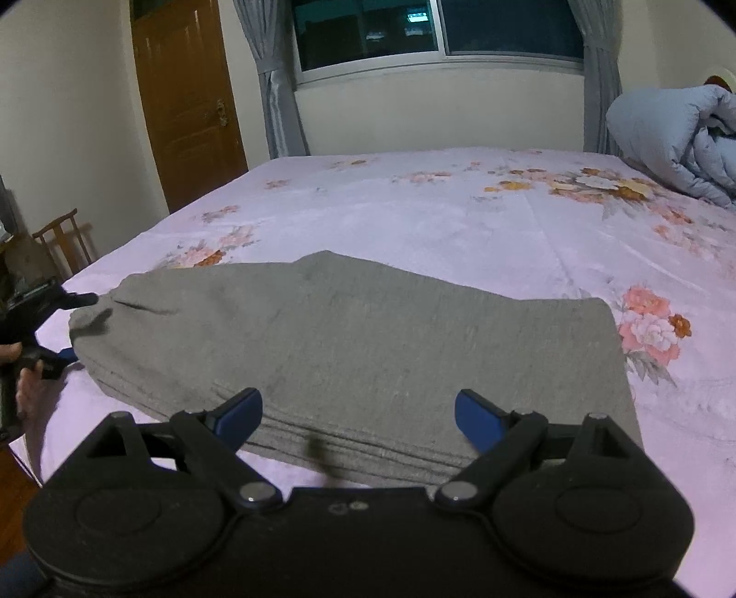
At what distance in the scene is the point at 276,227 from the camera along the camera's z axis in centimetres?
59.2

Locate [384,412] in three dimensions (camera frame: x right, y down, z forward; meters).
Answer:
(0.014, 0.059, 0.204)

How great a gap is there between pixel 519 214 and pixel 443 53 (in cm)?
146.9

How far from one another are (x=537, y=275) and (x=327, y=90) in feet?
5.719

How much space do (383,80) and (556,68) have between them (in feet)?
3.027

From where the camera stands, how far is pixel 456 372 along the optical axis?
0.223m

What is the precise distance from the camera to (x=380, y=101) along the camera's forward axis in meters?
1.525

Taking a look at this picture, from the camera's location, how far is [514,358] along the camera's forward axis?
0.223m

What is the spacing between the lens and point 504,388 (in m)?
0.204

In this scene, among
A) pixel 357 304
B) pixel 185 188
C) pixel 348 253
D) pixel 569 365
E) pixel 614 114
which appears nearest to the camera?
pixel 569 365

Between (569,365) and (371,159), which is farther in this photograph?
(371,159)

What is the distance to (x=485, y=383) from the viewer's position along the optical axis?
0.693 ft

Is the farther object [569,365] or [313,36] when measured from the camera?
[313,36]

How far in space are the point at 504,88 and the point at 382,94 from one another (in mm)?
637

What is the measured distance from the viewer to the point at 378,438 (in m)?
0.186

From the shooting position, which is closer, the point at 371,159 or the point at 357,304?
the point at 357,304

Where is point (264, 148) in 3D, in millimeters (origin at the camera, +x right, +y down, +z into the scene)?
(-573, -979, 1776)

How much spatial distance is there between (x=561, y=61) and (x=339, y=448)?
1.968 metres

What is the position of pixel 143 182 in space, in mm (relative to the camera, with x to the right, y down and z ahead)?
(-1625, -989, 2021)

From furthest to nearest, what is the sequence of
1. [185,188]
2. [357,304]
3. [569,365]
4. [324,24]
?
[185,188] → [324,24] → [357,304] → [569,365]

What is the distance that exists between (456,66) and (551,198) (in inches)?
52.44

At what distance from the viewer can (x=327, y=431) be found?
7.70 inches

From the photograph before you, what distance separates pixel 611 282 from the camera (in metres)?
0.292
